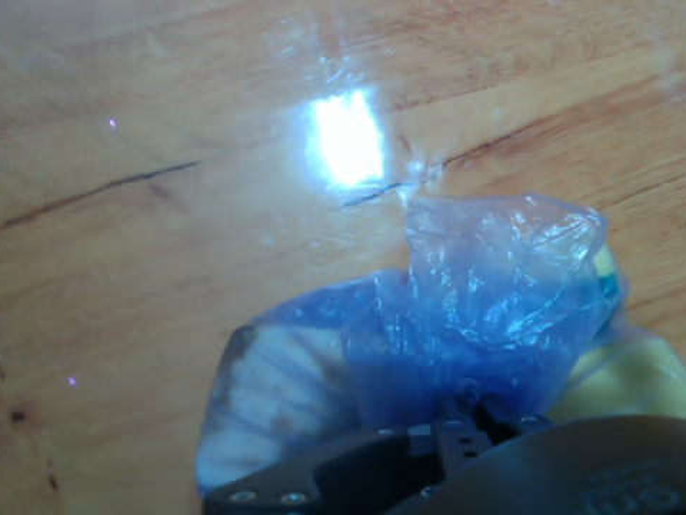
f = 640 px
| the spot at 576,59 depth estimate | 18 inches |
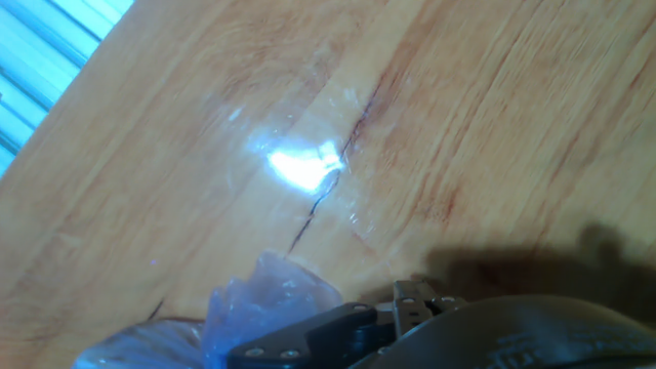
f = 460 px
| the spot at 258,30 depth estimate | 15 inches |
